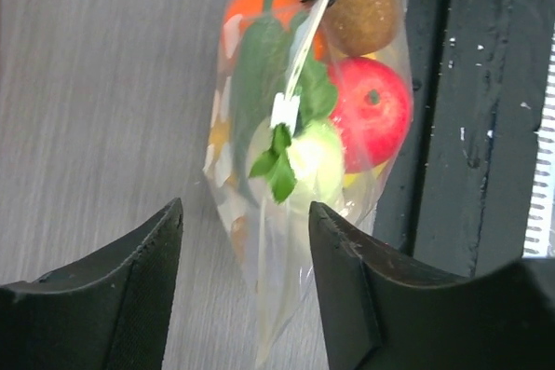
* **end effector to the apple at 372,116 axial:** 77 millimeters
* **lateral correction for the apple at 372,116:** 71 millimeters right
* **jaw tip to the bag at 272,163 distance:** 27 millimeters
